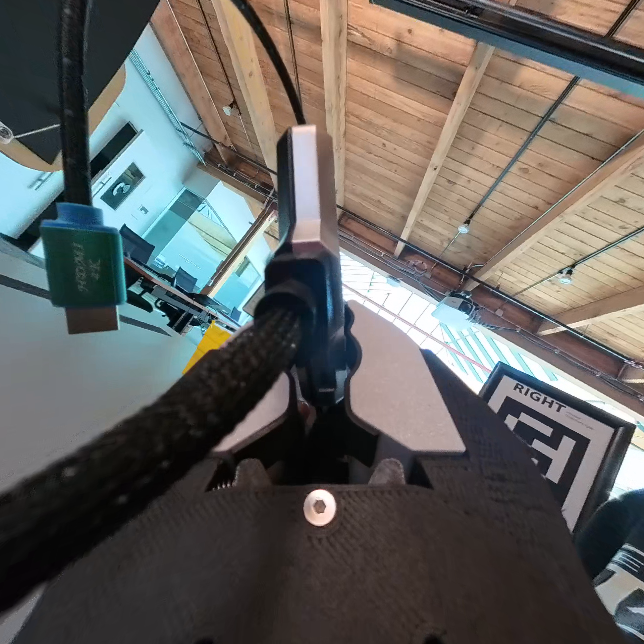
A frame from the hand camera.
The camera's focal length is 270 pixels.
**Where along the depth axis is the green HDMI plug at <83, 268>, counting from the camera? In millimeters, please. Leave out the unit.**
102

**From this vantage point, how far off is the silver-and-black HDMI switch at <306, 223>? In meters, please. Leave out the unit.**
0.083

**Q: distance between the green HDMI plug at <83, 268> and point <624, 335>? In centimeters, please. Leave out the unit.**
523.0

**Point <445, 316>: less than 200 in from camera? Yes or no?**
Yes

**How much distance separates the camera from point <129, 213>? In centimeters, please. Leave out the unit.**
478.6

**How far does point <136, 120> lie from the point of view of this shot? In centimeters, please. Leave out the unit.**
411.2

